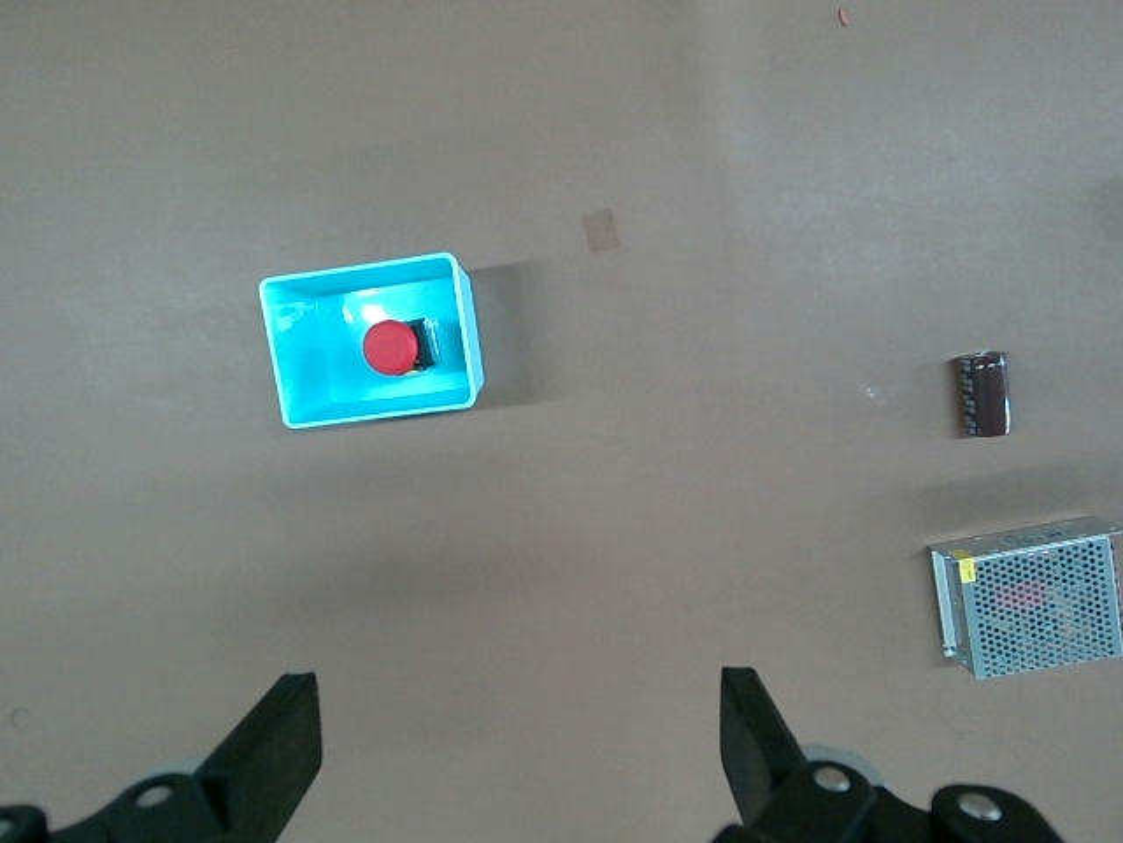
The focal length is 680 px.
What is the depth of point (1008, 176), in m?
0.497
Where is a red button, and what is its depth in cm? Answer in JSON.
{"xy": [392, 350], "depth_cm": 47.1}
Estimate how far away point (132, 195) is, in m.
0.547
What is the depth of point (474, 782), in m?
0.603
